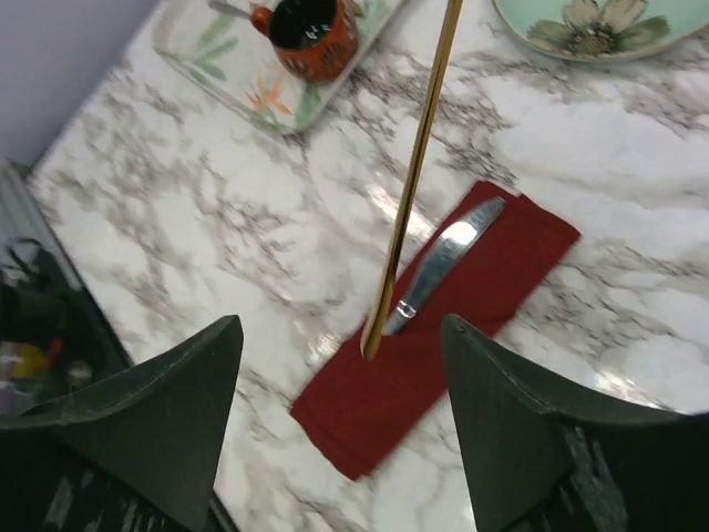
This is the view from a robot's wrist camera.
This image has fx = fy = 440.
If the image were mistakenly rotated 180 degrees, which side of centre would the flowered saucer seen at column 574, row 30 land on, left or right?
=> Left
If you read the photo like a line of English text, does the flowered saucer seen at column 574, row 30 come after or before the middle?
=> After
